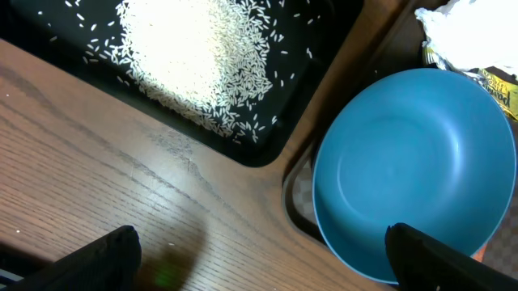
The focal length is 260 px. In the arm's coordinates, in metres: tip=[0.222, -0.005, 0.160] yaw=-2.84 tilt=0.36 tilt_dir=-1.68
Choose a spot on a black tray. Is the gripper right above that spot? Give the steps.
Black tray: pixel (26, 31)
Going straight down, the gripper lands at: (236, 165)
Offset right in the picture ≈ -0.175 m
Offset up in the picture ≈ 0.112 m
Picture right, in the arm's axes = (cos(yaw), sin(yaw)) = (cos(-2.84), sin(-2.84)) = (-0.955, -0.297)
Picture up, in the arm's axes = (-sin(yaw), cos(yaw)) = (0.297, -0.955)
Move = offset right * picture right + offset up * picture up = -0.175 * (-0.955, -0.297) + 0.112 * (0.297, -0.955) = (0.200, -0.055) m
Goal = tip + move = (0.222, -0.005) + (0.200, -0.055) = (0.422, -0.060) m
Length of the move = sqrt(0.200^2 + (-0.055)^2) = 0.207 m
Lined up (within 0.02 m)? 0.207 >= 0.02, so no
